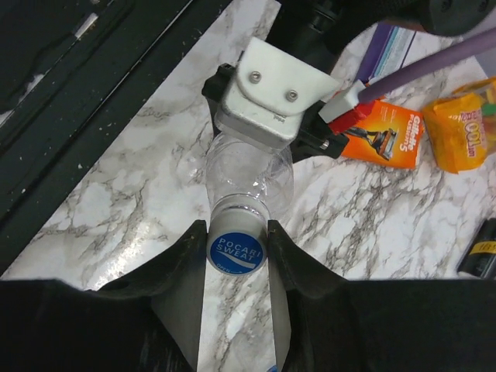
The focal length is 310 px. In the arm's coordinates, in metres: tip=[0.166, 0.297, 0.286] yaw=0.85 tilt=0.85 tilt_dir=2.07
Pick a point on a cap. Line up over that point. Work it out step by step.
Cap: pixel (236, 251)
Spot straight below the gripper: (237, 227)
Error right in the picture ≈ -0.005 m
Error up in the picture ≈ -0.007 m
Picture right, in the arm's axes = (cos(yaw), sin(yaw)) = (cos(0.85), sin(0.85)) = (0.660, 0.751)
Picture up, in the arm's axes = (-sin(yaw), cos(yaw)) = (-0.751, 0.660)
Move = error right · picture right + error up · picture up = -0.005 · (0.660, 0.751) + (-0.007) · (-0.751, 0.660) = (0.002, -0.008) m
New position = tip + move = (0.166, 0.297) + (0.002, -0.008) = (0.168, 0.289) m
Length of the move = √(0.002² + (-0.008)²) = 0.008 m
Lined up before moving (within 0.02 m)? 0.008 < 0.02, so yes
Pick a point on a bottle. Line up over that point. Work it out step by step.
Bottle: pixel (249, 180)
Spot straight below the gripper: (237, 227)
Error right in the picture ≈ 0.011 m
Error up in the picture ≈ 0.022 m
Picture right, in the arm's axes = (cos(yaw), sin(yaw)) = (cos(0.85), sin(0.85)) = (0.660, 0.751)
Picture up, in the arm's axes = (-sin(yaw), cos(yaw)) = (-0.751, 0.660)
Move = error right · picture right + error up · picture up = 0.011 · (0.660, 0.751) + 0.022 · (-0.751, 0.660) = (-0.009, 0.023) m
New position = tip + move = (0.166, 0.297) + (-0.009, 0.023) = (0.157, 0.320) m
Length of the move = √((-0.009)² + 0.023²) = 0.025 m
Lined up before moving (within 0.02 m)? 0.025 ≥ 0.02, so no
